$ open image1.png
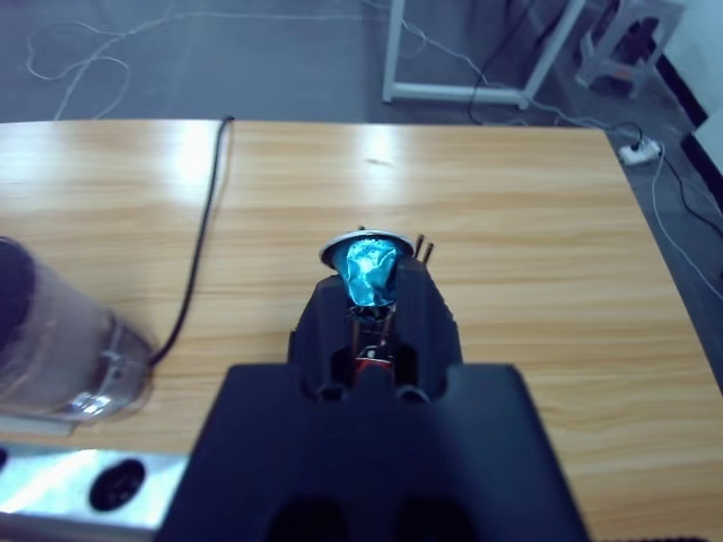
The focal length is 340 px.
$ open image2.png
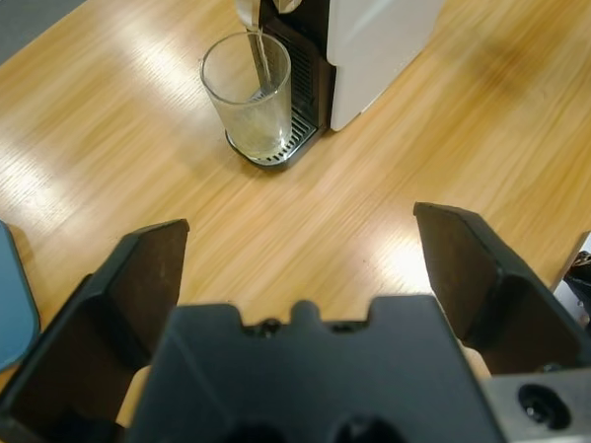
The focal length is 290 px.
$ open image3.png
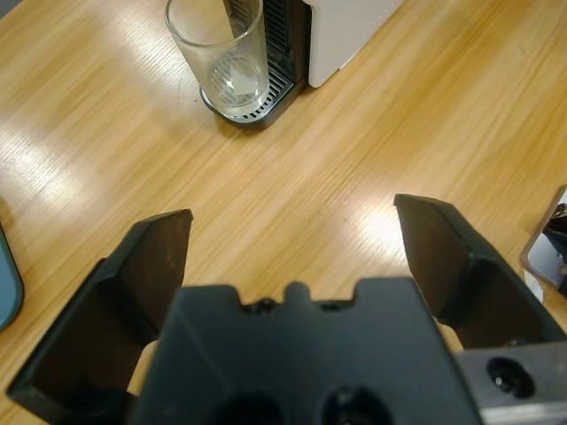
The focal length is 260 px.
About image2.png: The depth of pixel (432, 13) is 0.32 metres.
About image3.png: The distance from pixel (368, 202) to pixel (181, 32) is 0.22 metres.
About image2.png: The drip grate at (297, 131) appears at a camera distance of 0.32 metres.
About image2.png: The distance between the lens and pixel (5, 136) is 0.36 metres.
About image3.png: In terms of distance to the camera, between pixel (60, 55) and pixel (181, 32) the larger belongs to pixel (60, 55).
